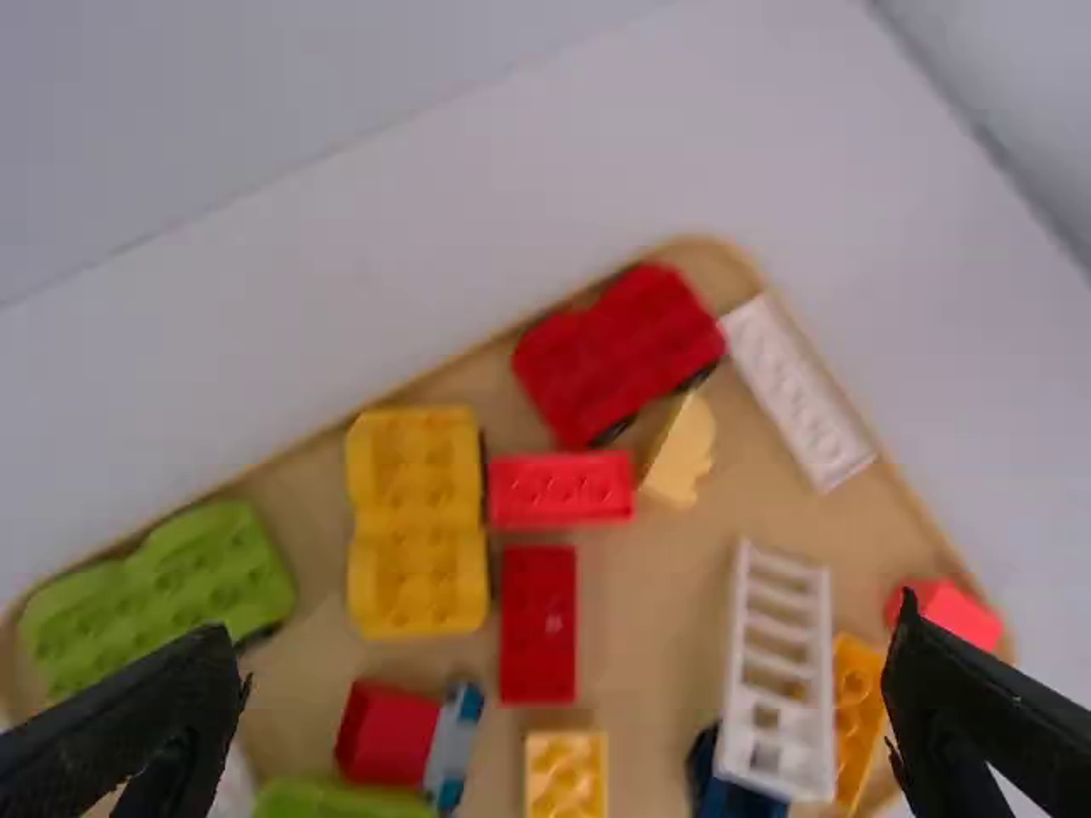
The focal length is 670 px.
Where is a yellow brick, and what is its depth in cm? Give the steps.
Location: (563, 776)
Opposite edges: (524, 773), (607, 773)
Span in pixels = 607 - 524 = 83 px
Real span ≈ 3.3 cm
Depth = focal length · real span / span in pixels = 670 · 3.3 / 83 = 26.6 cm
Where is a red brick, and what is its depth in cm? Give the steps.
Location: (541, 626)
Opposite edges: (538, 546), (538, 704)
Span in pixels = 704 - 546 = 158 px
Real span ≈ 6.4 cm
Depth = focal length · real span / span in pixels = 670 · 6.4 / 158 = 27.1 cm
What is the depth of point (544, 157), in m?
0.360
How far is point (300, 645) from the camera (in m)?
0.284
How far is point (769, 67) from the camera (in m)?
0.389
